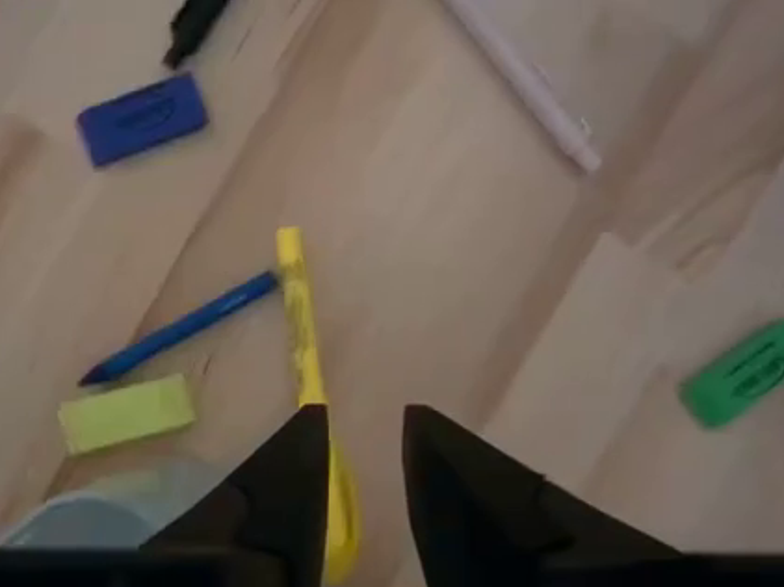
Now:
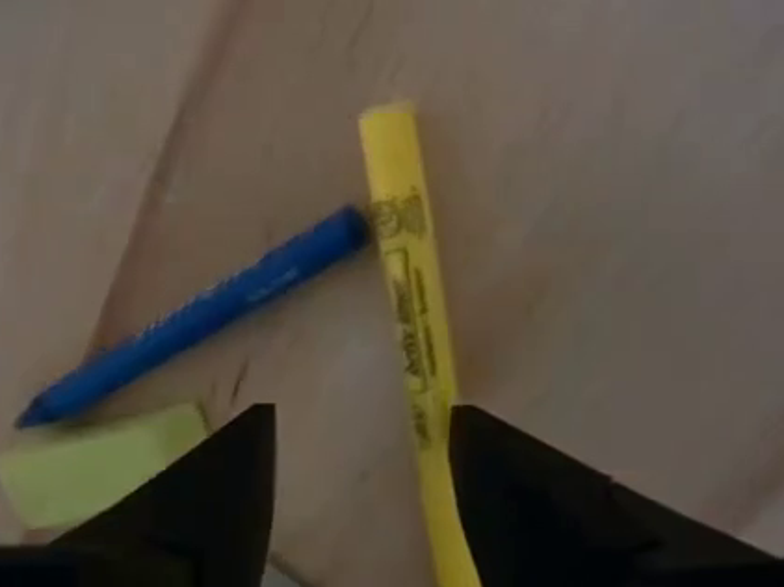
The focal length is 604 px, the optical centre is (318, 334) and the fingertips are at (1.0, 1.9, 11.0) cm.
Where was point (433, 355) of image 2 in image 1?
[306, 342]
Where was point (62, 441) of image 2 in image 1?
[104, 395]
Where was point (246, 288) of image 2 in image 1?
[219, 305]
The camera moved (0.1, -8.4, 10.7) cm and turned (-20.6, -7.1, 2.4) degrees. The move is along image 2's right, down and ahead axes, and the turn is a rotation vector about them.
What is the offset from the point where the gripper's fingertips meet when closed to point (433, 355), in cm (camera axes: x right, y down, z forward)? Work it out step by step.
Match in image 1: (306, 342)
Lens distortion: small
Corrected for the turn = (306, 342) rotated by (20.6, 7.1, -2.4) degrees = (379, 114)
Shift in y = 114 − 355 = -241 px
Pixels from centre = 114 − 334 = -220 px
Depth = (focal length × move down − pixels from centre × move ahead) ÷ shift = (604 × (-8.4) − (-220) × 10.7) ÷ (-241) = (-5073.6 − (-2354)) ÷ (-241) = -2719.6 ÷ (-241) = 11.3 cm
Right of the camera = (x − centre x) × depth ÷ focal length = (433 − 318) × 11.3 ÷ 604 = 2.2 cm
Down from the camera = (y − centre y) × depth ÷ focal length = (355 − 334) × 11.3 ÷ 604 = 0.4 cm
From the fingertips = (right, down, depth) − fingertips = (2.2, 0.4, 11.3) − (1.0, 1.9, 11.0) = (1.2, -1.5, 0.3) cm
Is that point where the fingertips would close? maybe
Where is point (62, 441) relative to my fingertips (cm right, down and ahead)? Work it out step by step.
Match in image 1: (104, 395)
Lens distortion: small
Corrected for the turn = (104, 395) rotated by (20.6, 7.1, -2.4) degrees = (179, 183)
Shift in y = 183 − 441 = -258 px
Pixels from centre = 183 − 334 = -151 px
Depth = (focal length × move down − pixels from centre × move ahead) ÷ shift = (604 × (-8.4) − (-151) × 10.7) ÷ (-258) = (-5073.6 − (-1615.7)) ÷ (-258) = -3457.9 ÷ (-258) = 13.4 cm
Right of the camera = (x − centre x) × depth ÷ focal length = (62 − 318) × 13.4 ÷ 604 = -5.7 cm
Down from the camera = (y − centre y) × depth ÷ focal length = (441 − 334) × 13.4 ÷ 604 = 2.4 cm
From the fingertips = (right, down, depth) − fingertips = (-5.7, 2.4, 13.4) − (1.0, 1.9, 11.0) = (-6.7, 0.5, 2.4) cm
Is that point where the fingertips would close? no
